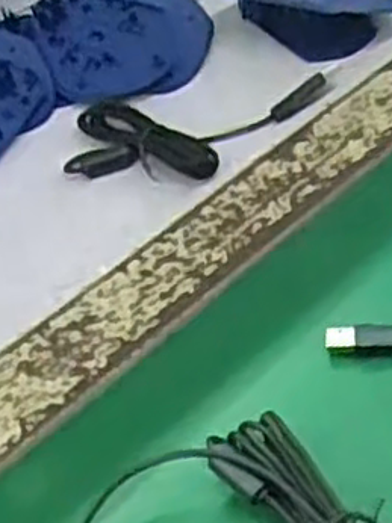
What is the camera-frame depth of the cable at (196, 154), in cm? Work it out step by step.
Opposite edges: (77, 126), (324, 92)
Actual size across the view ≈ 13.8 cm
Size in pixels = √((324 − 77)² + (126 − 92)²) = 249 px
Focal length ≈ 980 px
Distance = focal length × actual size ÷ size in pixels = 980 × 13.8 ÷ 249 = 54.3 cm
